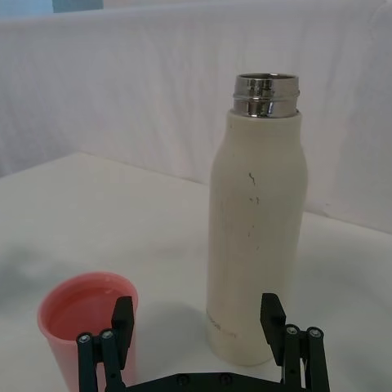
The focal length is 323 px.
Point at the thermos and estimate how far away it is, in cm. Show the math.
Pixel: (256, 246)
Edge pixels: (208, 216), (300, 222)
Span in the image = sqrt((300 - 208)^2 + (222 - 216)^2) = 92 px
Actual span: about 6.0 cm
Distance from the camera = focal length * actual span / span in the image = 323 * 6.0 / 92 = 21.1 cm
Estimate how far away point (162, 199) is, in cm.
58.4
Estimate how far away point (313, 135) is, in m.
0.47
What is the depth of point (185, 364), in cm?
28.0
